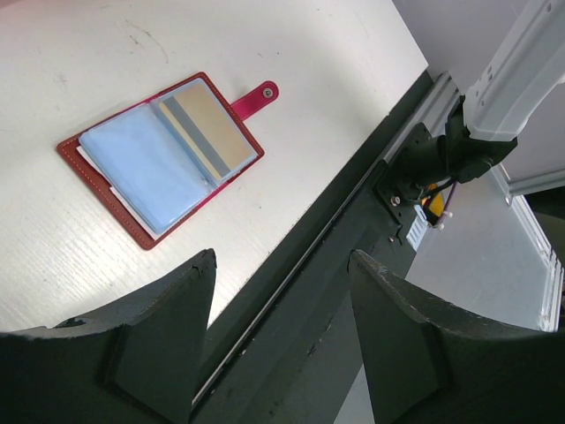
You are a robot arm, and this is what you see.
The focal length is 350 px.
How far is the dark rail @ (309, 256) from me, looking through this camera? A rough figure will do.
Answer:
Around 38 cm.
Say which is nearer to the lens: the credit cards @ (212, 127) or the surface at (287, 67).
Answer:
The credit cards @ (212, 127).
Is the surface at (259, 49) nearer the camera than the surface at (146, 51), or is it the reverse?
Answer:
The surface at (146, 51).
